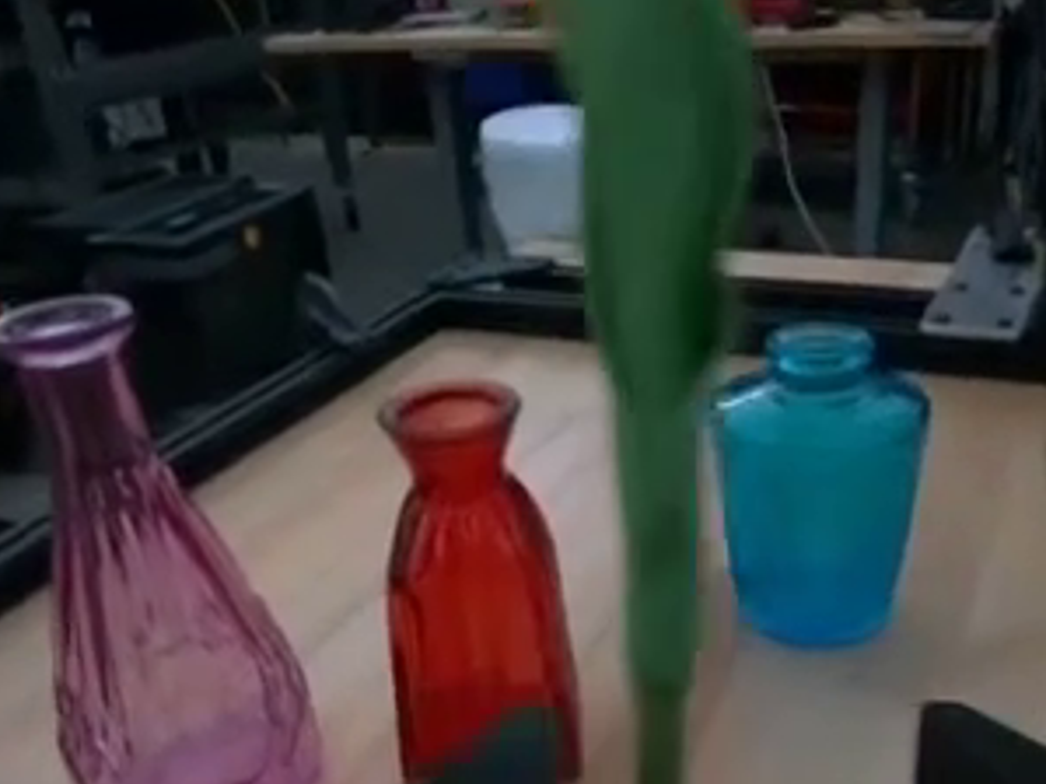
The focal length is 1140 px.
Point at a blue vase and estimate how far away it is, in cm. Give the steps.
Pixel: (816, 418)
Opposite edges: (820, 327), (820, 645)
Size in pixels = 645 - 327 = 318 px
Real size: about 10.3 cm
Depth = focal length * real size / size in pixels = 1140 * 10.3 / 318 = 36.9 cm
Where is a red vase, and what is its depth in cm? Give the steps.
Pixel: (481, 635)
Opposite edges: (389, 593), (557, 578)
Size in pixels = sqrt((557 - 389)^2 + (593 - 578)^2) = 169 px
Real size: about 4.5 cm
Depth = focal length * real size / size in pixels = 1140 * 4.5 / 169 = 30.4 cm
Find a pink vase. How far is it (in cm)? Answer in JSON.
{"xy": [187, 712], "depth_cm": 30.1}
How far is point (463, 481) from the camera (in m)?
0.29
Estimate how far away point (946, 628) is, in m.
0.38
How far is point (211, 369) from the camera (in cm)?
212.0
